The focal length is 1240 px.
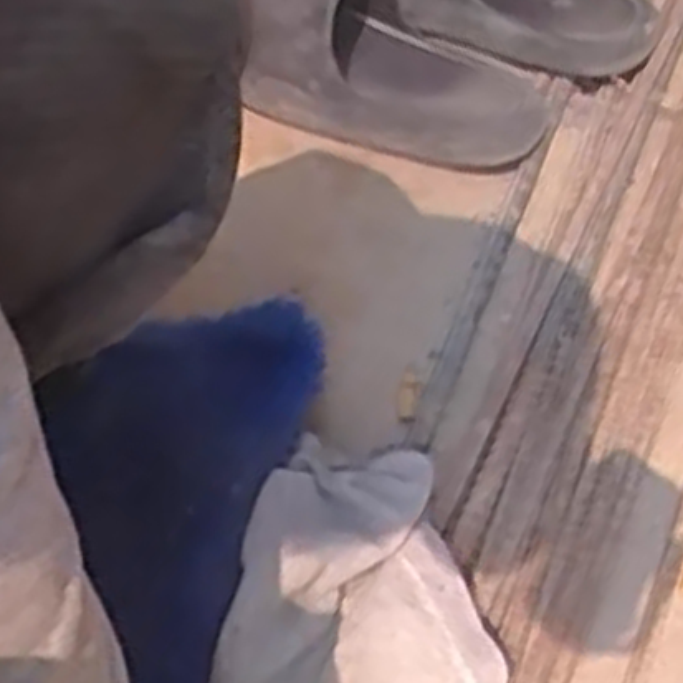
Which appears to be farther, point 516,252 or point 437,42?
point 437,42

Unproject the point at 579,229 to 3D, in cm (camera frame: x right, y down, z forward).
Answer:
(14.5, -6.8, 74.2)

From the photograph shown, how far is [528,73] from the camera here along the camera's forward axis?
0.836 meters

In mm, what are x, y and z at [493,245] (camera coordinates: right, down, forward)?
(94, -59, 758)

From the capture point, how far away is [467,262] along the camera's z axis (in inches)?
29.89

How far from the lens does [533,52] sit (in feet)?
2.733

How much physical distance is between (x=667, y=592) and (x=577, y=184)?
27.6 cm

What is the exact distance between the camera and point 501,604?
0.602 m

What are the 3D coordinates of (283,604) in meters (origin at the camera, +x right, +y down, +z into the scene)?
(-0.025, 0.115, 0.560)

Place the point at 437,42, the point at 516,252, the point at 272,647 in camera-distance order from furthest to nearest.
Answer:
the point at 437,42
the point at 516,252
the point at 272,647

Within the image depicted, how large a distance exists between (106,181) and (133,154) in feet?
0.036

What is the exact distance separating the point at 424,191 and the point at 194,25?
0.482m

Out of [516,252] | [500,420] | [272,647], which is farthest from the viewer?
[516,252]

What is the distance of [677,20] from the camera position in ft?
2.740

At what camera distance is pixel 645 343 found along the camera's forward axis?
70.2 centimetres

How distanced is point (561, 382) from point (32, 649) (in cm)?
40.9

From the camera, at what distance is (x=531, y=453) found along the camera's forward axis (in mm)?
658

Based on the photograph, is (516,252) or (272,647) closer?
(272,647)

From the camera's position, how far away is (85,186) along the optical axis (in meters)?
0.343

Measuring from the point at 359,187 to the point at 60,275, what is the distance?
46.1 cm

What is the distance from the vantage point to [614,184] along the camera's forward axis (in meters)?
0.773

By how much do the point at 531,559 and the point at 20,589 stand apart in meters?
0.343
